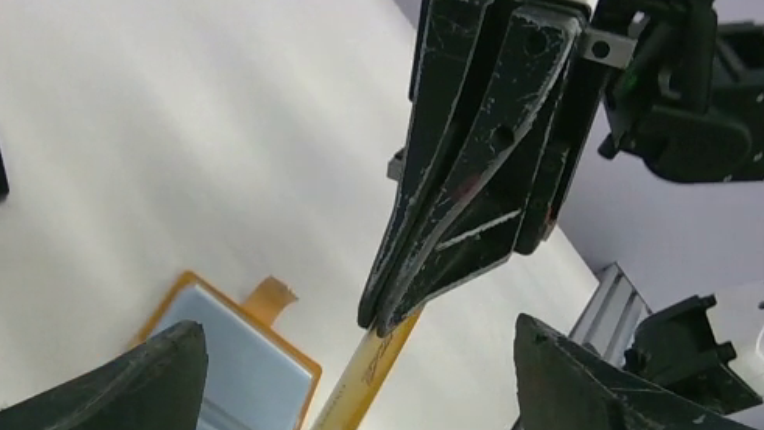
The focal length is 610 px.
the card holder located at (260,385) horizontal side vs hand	left
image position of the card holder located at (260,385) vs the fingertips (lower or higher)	lower
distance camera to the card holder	33.9 centimetres
